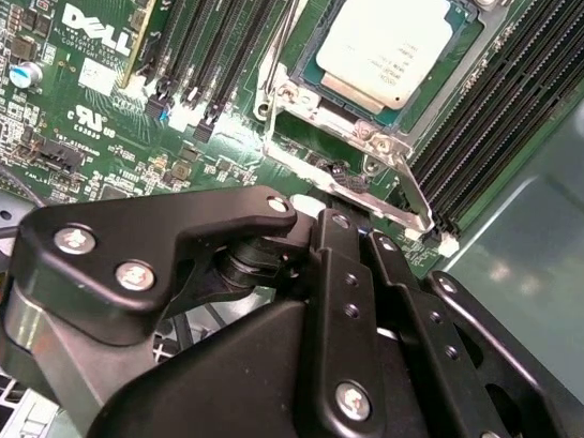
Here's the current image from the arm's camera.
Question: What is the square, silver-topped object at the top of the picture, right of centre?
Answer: It is a computer processor (CPU).

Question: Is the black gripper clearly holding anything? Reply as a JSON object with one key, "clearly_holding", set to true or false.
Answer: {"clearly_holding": false}

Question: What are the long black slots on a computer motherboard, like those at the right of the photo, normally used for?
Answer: They are normally used to hold memory (RAM) modules.

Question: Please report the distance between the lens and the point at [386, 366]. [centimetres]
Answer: Looking through the camera, the point at [386, 366] is about 8.5 centimetres away.

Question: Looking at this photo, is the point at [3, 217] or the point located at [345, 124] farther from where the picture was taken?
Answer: Between the point at [3, 217] and the point located at [345, 124], the greater distance from the camera belongs to the point at [3, 217].

